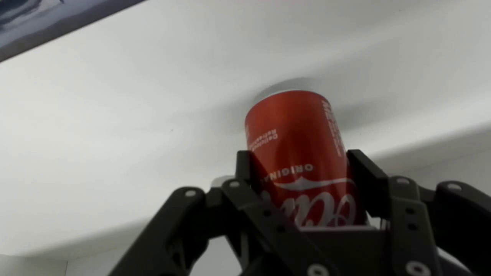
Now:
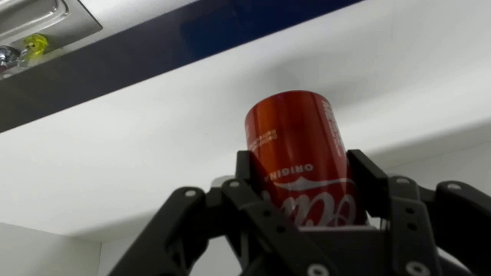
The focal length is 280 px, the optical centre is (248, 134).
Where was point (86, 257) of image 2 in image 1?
out of view
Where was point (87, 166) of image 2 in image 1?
[8, 176]
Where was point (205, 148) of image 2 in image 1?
[171, 149]
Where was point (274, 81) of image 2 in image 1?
[263, 44]
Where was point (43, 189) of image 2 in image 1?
out of view
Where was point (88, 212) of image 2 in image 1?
[35, 230]
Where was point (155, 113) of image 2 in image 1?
[83, 97]
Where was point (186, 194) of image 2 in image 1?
on the gripper
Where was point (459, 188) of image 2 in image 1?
on the gripper
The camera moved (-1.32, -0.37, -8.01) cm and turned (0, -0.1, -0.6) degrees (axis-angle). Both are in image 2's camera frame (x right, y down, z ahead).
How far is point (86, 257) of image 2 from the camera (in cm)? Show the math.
Match in image 1: out of view, so can't triangulate
Depth ≈ 48.5 cm
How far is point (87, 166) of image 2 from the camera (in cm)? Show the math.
Match in image 1: (8, 176)
Lens distortion: small
Without the rotation = (8, 176) rotated by (0, 0.1, 0.6) degrees = (8, 173)
Parallax in x = 8 - 87 = -79 px
Pixels from centre = 8 - 248 = -240 px
Depth = (focal length · move right - pixels from centre · move ahead) / parallax = (280 · (-1.32) - (-240) · (-8.01)) / (-79) = (-369.6 - 1922.4) / (-79) = -2292 / (-79) = 29.0 cm
